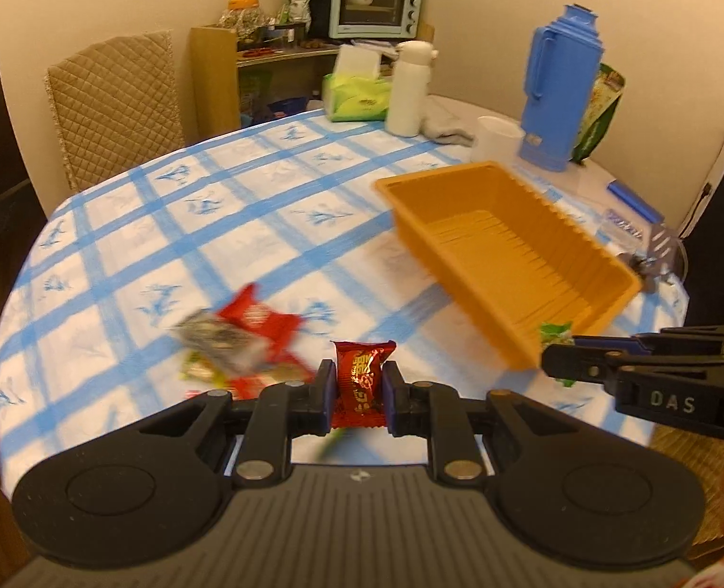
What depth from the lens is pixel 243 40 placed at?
3.071 ft

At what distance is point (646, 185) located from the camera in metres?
0.879

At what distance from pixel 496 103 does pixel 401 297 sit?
1228 millimetres

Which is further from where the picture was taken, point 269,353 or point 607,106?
point 607,106

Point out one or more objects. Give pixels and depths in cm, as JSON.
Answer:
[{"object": "red wrapped snack", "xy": [362, 380], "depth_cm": 14.1}]

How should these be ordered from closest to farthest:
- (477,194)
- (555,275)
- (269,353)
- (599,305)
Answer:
1. (269,353)
2. (599,305)
3. (555,275)
4. (477,194)

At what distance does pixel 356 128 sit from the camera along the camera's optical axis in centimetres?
63.8

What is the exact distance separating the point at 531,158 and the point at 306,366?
2.042 ft

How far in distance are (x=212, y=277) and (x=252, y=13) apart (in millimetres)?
1115

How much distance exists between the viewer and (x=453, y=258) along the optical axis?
312mm

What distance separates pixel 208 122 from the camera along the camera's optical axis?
44.65 inches

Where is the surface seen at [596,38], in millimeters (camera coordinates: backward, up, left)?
(-422, 472, -444)

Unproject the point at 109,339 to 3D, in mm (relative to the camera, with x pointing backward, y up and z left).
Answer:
(-287, -47, 250)

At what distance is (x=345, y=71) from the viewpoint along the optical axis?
0.606m

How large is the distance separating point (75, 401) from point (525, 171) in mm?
759

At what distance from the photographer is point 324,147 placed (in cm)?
56.8

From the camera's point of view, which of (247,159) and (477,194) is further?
(247,159)

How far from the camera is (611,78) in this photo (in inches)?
21.33
